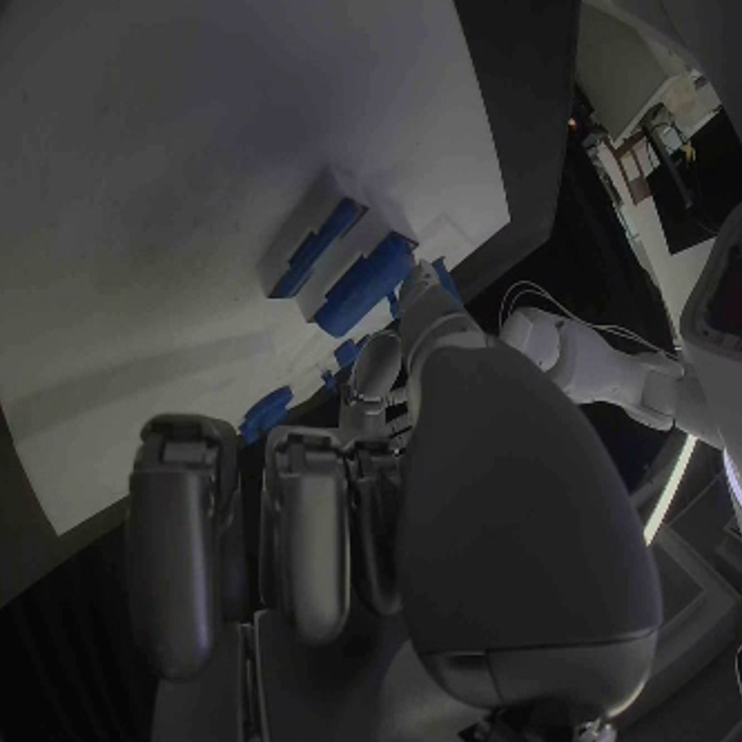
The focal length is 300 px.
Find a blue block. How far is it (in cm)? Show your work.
Position in the image: (375, 277)
Edge pixels: (323, 328), (408, 243)
Size in pixels = sqrt((408 - 323)^2 + (328 - 243)^2) = 120 px
Physical size ≈ 6.0 cm
Distance from the camera = focal length * physical size / size in pixels = 300 * 6.0 / 120 = 15.0 cm
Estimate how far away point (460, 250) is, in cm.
30.3
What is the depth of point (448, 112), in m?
0.111
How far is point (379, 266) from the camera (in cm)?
14.4
